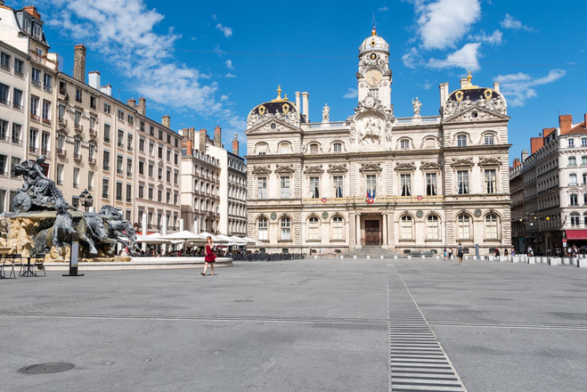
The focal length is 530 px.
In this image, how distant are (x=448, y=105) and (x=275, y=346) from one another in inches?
2467

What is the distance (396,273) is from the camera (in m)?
26.6

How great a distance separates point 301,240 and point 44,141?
112 ft

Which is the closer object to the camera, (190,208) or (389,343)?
(389,343)

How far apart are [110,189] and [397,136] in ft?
116

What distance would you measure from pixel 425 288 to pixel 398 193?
51.2 m

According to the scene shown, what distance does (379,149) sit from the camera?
67634 millimetres

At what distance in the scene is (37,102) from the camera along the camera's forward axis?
145 feet

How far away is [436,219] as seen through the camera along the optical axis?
65254mm

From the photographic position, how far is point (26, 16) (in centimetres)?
4556

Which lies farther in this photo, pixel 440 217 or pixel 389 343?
pixel 440 217

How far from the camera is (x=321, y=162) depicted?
227ft

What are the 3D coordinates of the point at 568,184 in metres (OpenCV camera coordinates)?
(38.75, -1.57, 75.12)

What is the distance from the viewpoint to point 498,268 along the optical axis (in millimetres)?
32130

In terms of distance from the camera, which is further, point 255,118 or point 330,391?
point 255,118

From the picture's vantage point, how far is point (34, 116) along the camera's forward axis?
43.5 m

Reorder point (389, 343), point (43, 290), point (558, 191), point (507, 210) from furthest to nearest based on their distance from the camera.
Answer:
1. point (558, 191)
2. point (507, 210)
3. point (43, 290)
4. point (389, 343)

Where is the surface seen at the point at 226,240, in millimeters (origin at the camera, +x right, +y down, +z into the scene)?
(-5897, 3967, 46744)

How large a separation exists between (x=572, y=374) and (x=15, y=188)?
43.4 m

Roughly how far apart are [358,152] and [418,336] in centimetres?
6065

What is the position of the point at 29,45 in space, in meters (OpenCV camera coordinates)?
(-21.95, -12.50, 43.94)

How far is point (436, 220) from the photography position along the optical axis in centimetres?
6525

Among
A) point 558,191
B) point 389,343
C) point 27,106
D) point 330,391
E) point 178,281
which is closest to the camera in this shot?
point 330,391
